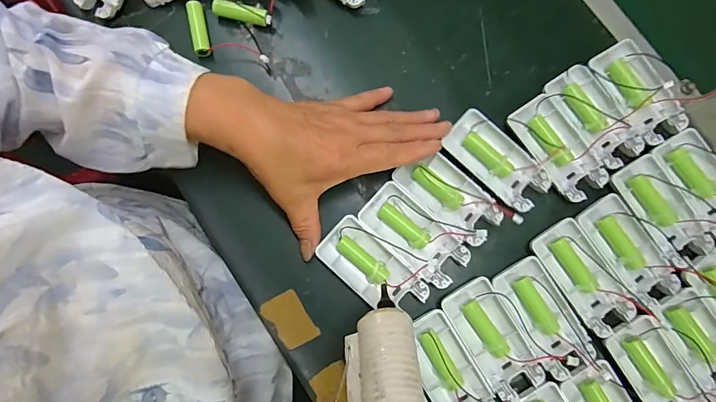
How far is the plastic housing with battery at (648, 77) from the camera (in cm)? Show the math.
Edges: (613, 45), (678, 132)
Real size ≈ 9.8 cm
Apparent size = √((678 − 613)² + (132 − 45)²) = 109 px
Focal length ≈ 410 px
Depth = focal length × real size / apparent size = 410 × 9.8 / 109 = 36.9 cm
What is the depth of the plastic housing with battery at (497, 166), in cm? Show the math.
Edges: (462, 115), (547, 192)
Real size ≈ 10.1 cm
Apparent size = √((547 − 462)² + (192 − 115)²) = 115 px
Depth = focal length × real size / apparent size = 410 × 10.1 / 115 = 36.0 cm
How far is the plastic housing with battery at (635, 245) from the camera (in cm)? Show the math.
Edges: (599, 199), (673, 294)
Real size ≈ 10.3 cm
Apparent size = √((673 − 599)² + (294 − 199)²) = 120 px
Depth = focal length × real size / apparent size = 410 × 10.3 / 120 = 35.2 cm
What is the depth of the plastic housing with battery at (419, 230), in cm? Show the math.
Edges: (362, 208), (452, 283)
Real size ≈ 10.1 cm
Apparent size = √((452 − 362)² + (283 − 208)²) = 117 px
Depth = focal length × real size / apparent size = 410 × 10.1 / 117 = 35.4 cm
